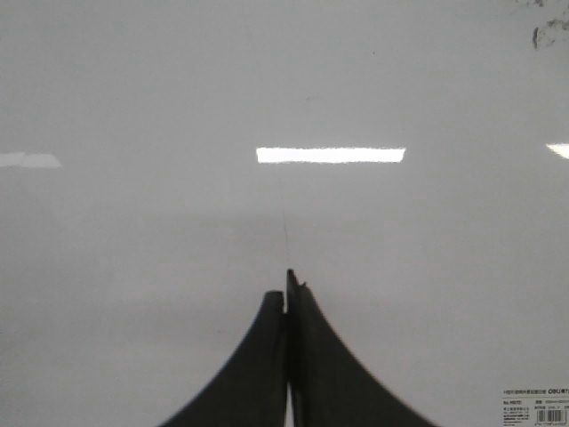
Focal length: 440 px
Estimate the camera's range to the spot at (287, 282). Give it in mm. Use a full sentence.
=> In camera coordinates, the spot at (287, 282) has a depth of 307 mm.
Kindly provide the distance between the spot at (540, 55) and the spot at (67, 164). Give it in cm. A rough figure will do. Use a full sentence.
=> The straight-line distance between the spot at (540, 55) and the spot at (67, 164) is 34 cm.
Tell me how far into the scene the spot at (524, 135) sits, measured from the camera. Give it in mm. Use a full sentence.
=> The z-distance from the camera to the spot at (524, 135) is 306 mm.
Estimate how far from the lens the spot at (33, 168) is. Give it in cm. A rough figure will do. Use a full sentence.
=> Seen from the camera, the spot at (33, 168) lies at a depth of 32 cm.
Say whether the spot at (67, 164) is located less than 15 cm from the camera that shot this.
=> no
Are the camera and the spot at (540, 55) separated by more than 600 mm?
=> no
